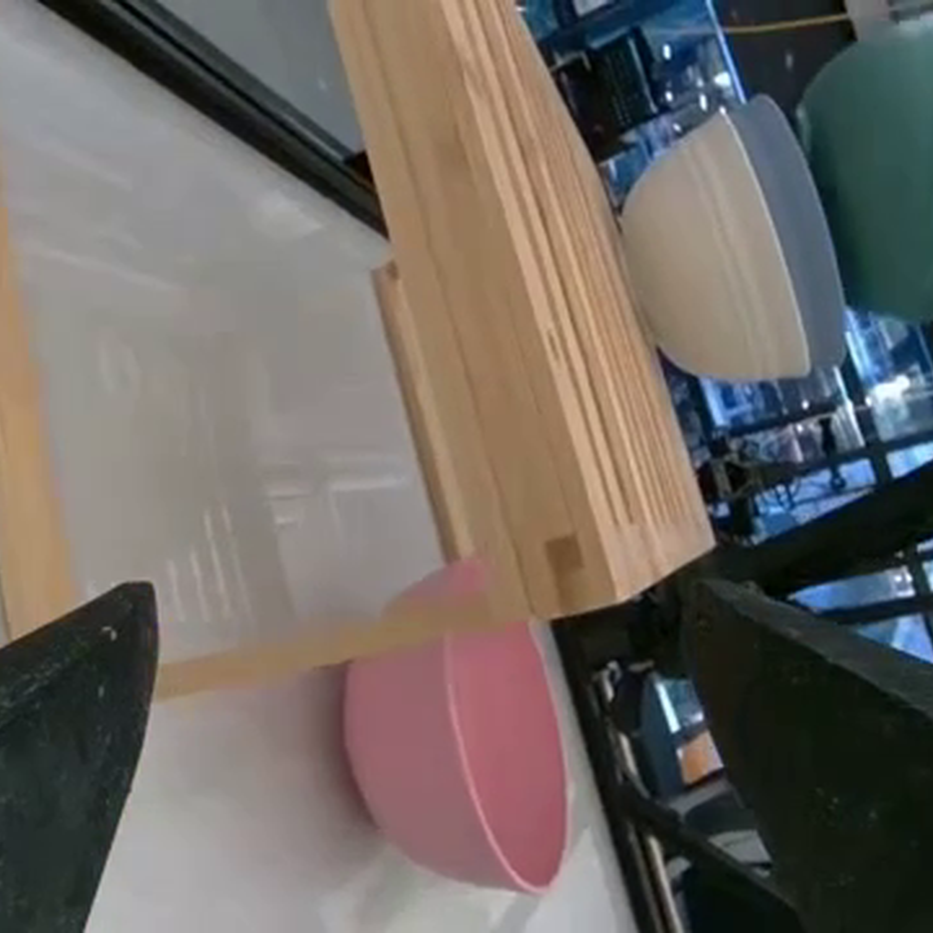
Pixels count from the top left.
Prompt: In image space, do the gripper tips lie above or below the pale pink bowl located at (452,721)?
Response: Above

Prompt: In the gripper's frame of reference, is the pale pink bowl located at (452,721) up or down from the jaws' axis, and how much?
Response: 15.0 centimetres down

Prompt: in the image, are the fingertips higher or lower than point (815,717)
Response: Higher

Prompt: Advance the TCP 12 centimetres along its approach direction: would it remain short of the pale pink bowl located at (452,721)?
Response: Yes

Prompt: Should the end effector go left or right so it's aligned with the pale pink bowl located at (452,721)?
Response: right

